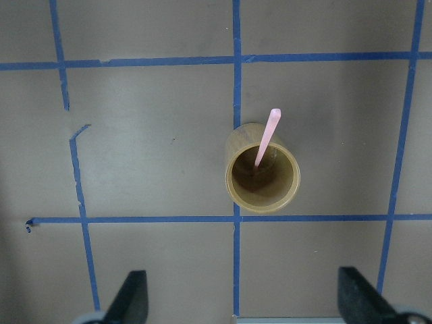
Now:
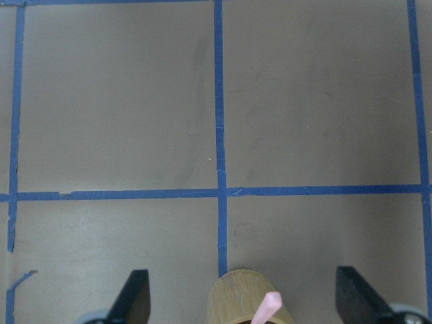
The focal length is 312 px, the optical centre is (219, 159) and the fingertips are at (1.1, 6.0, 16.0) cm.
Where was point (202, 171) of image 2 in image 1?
[220, 39]
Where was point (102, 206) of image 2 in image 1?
[137, 71]
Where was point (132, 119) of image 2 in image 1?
out of view
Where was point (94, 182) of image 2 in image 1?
[128, 51]
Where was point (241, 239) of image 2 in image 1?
[253, 99]
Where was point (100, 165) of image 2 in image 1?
[131, 35]
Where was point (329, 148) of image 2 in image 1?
[333, 18]
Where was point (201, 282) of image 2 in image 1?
[220, 133]
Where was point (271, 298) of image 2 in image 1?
[274, 111]
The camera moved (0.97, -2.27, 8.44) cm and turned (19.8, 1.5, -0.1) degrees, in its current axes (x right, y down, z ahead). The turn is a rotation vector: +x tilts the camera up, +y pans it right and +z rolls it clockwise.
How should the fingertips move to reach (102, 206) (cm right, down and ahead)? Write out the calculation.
In image 1: (137, 71)
Lens distortion: small
Without the rotation = (137, 71) rotated by (-19.8, -1.5, 0.1) degrees = (131, 181)
Disparity in x = 131 - 102 = 29 px
Pixels from centre = 131 - 219 = -88 px
Depth = (focal length * move right - pixels from centre * move ahead) / disparity = (312 * 0.97 - (-88) * 8.44) / 29 = (302.64 - (-742.72)) / 29 = 1045.36 / 29 = 36.0 cm
Right of the camera = (x - centre x) * depth / focal length = (102 - 219) * 36.0 / 312 = -13.5 cm
Down from the camera = (y - centre y) * depth / focal length = (206 - 159) * 36.0 / 312 = 5.4 cm
From the fingertips = (right, down, depth) - fingertips = (-13.5, 5.4, 36.0) - (1.1, 6.0, 16.0) = (-14.6, -0.6, 20.0) cm
Between the fingers? no
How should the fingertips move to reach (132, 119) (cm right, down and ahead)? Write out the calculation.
In image 1: out of view, so can't triangulate
Depth: about 37.2 cm
Right of the camera = (x - centre x) * depth / focal length = (132 - 219) * 37.2 / 312 = -10.4 cm
Down from the camera = (y - centre y) * depth / focal length = (119 - 159) * 37.2 / 312 = -4.8 cm
From the fingertips = (right, down, depth) - fingertips = (-10.4, -4.8, 37.2) - (1.1, 6.0, 16.0) = (-11.5, -10.8, 21.2) cm
Between the fingers? no
